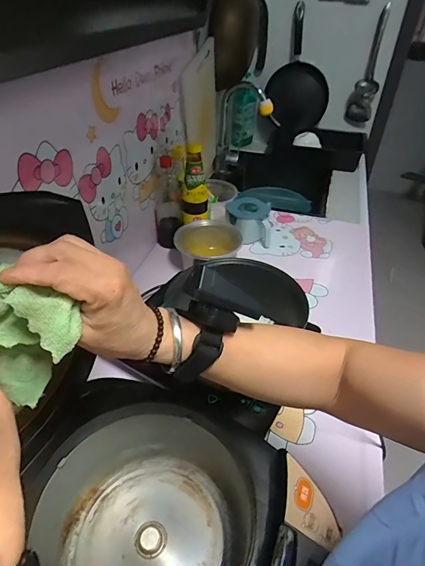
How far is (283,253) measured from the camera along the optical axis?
3.189 ft

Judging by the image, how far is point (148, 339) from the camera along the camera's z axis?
0.295 metres

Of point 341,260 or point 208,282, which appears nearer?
point 208,282

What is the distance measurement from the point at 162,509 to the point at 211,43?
1068 millimetres

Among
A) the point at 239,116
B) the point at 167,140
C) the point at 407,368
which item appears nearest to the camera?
the point at 407,368

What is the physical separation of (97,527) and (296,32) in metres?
1.395

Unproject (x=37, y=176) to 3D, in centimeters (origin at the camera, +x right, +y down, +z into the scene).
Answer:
(-25.0, -15.2, 52.1)

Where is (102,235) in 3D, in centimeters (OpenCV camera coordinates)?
(-21.7, -9.5, 72.0)

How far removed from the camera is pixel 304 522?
0.339 metres

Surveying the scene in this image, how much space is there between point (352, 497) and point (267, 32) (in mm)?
1372

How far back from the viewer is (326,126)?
4.970 ft

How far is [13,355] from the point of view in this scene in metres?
0.288

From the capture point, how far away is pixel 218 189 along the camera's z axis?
3.843ft

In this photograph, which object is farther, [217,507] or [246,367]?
[217,507]

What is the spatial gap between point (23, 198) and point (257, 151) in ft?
4.310

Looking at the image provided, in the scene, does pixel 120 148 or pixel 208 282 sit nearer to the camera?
pixel 208 282

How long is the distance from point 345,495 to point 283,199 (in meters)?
1.190

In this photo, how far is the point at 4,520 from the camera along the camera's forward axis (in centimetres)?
22.0

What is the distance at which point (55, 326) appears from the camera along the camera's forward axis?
251 mm

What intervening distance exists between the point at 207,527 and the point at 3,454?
0.312 metres

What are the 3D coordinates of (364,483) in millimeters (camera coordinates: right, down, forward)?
(226, 297, 539)

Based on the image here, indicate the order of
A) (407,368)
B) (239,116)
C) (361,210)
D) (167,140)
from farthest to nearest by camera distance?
(239,116) → (361,210) → (167,140) → (407,368)

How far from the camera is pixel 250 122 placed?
1411mm
